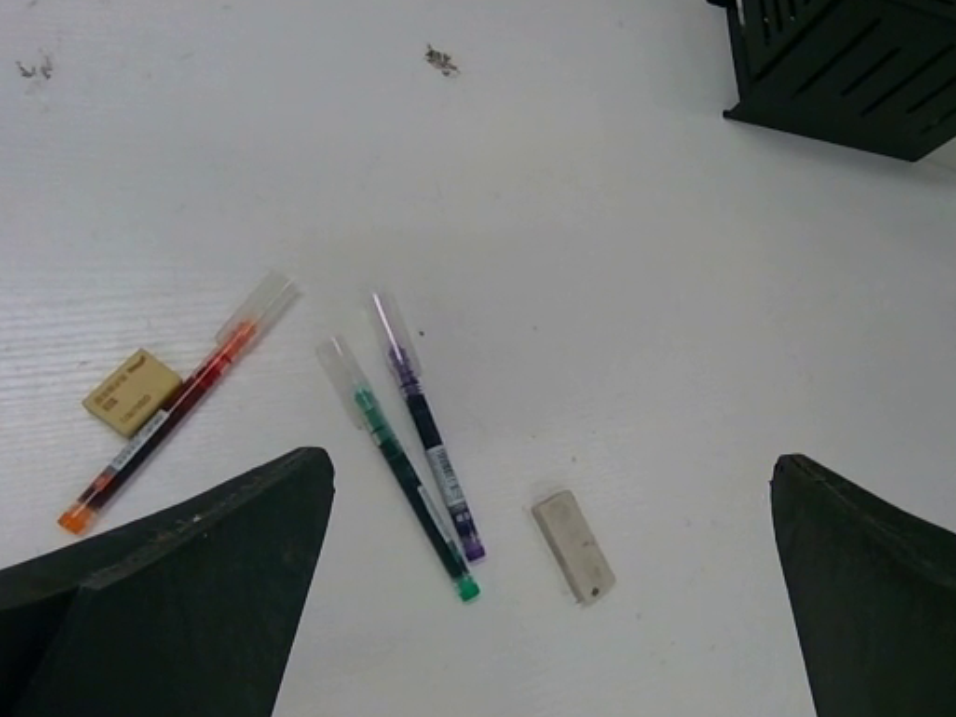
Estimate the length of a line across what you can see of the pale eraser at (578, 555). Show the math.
True span: about 5.6 cm
Edge pixels: (549, 497), (599, 597)
Apparent span = sqrt((599 - 549)^2 + (597 - 497)^2) = 112 px
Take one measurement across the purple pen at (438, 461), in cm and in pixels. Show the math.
True span: about 14.2 cm
Edge pixels: (378, 293), (474, 561)
Apparent span = sqrt((474 - 378)^2 + (561 - 293)^2) = 285 px
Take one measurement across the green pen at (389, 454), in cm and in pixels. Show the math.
True span: about 14.2 cm
Edge pixels: (327, 341), (470, 601)
Apparent span = sqrt((470 - 327)^2 + (601 - 341)^2) = 297 px
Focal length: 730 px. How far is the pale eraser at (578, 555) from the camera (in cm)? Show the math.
Depth = focal length * true span / apparent span = 730 * 5.6 / 112 = 36.5 cm
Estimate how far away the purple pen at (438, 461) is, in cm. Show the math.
Depth = focal length * true span / apparent span = 730 * 14.2 / 285 = 36.4 cm
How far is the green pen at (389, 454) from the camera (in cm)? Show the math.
Depth = focal length * true span / apparent span = 730 * 14.2 / 297 = 34.9 cm
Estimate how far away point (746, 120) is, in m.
0.51
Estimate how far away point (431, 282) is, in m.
0.38
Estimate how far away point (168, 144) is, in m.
0.35
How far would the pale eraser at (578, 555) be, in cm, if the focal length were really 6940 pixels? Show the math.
Depth = focal length * true span / apparent span = 6940 * 5.6 / 112 = 347.0 cm
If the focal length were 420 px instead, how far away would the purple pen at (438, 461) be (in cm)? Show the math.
Depth = focal length * true span / apparent span = 420 * 14.2 / 285 = 20.9 cm
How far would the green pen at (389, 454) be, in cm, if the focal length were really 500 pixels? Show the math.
Depth = focal length * true span / apparent span = 500 * 14.2 / 297 = 23.9 cm
